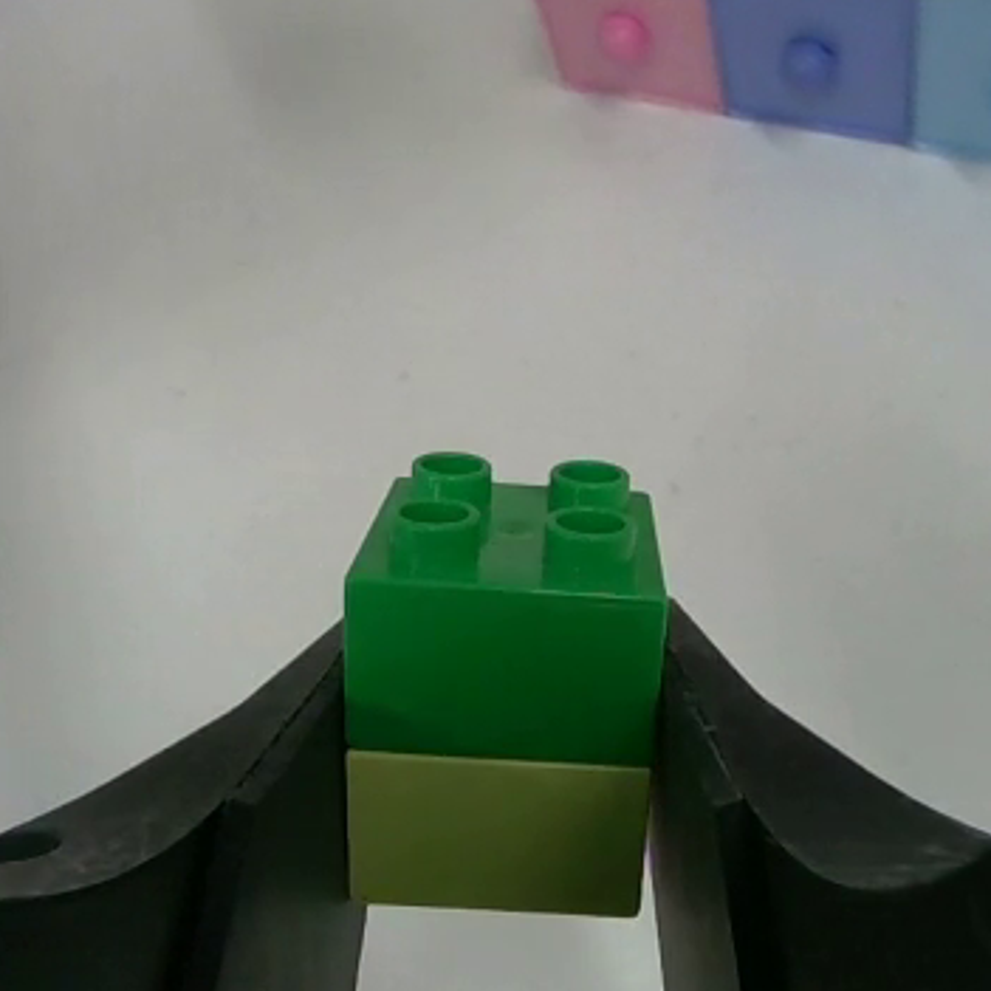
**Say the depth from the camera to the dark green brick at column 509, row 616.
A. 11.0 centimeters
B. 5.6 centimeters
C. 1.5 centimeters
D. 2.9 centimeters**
A

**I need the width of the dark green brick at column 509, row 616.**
3.2 centimeters

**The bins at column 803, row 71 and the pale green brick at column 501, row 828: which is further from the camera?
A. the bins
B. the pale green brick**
A

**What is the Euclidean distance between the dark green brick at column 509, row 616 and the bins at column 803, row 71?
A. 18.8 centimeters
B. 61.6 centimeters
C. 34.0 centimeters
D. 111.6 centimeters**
C

